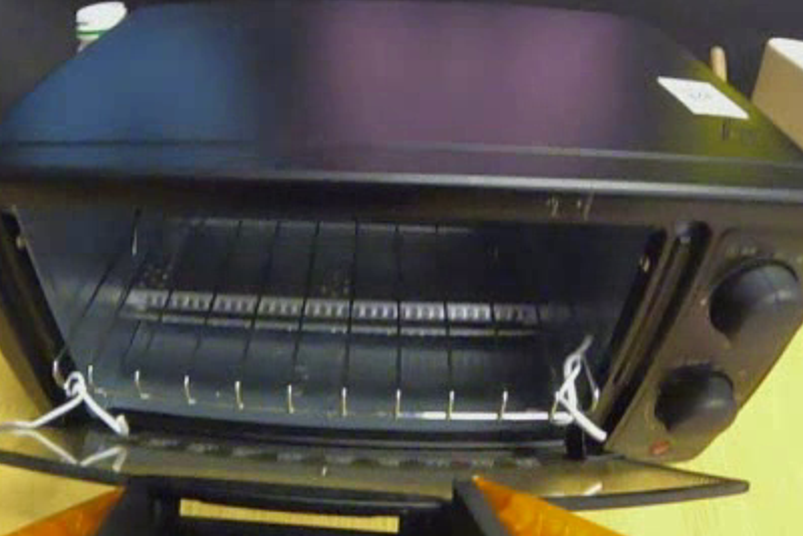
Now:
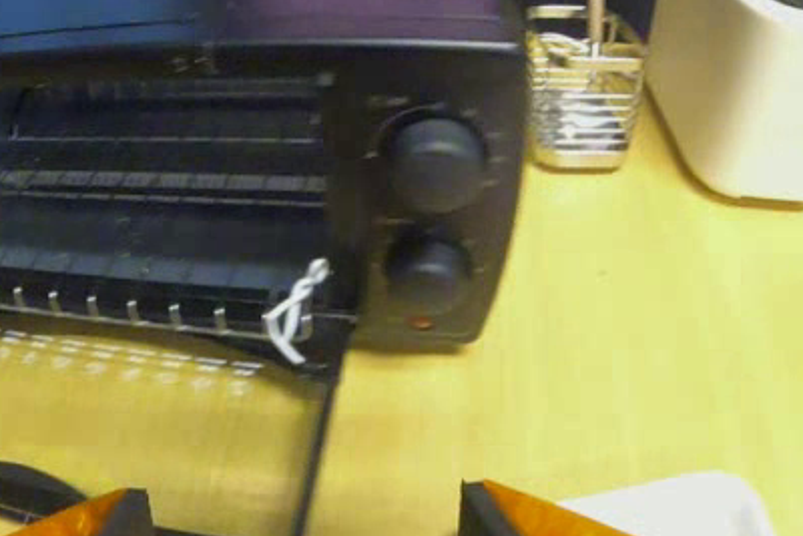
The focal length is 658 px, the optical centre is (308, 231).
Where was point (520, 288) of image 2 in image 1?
hidden
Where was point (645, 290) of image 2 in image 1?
[801, 392]
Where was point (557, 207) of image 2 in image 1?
hidden
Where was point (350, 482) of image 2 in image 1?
out of view
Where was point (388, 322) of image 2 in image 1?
[630, 452]
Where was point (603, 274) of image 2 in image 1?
hidden
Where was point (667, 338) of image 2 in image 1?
out of view
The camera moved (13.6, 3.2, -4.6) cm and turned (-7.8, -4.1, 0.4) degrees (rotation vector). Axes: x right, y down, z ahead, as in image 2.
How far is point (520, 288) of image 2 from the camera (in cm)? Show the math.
Same point in image 1: hidden, so can't triangulate
Estimated depth ≈ 37.1 cm
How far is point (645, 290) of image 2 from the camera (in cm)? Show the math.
Same point in image 1: (801, 392)
Lens distortion: too large to triangulate
Estimated depth ≈ 35.9 cm
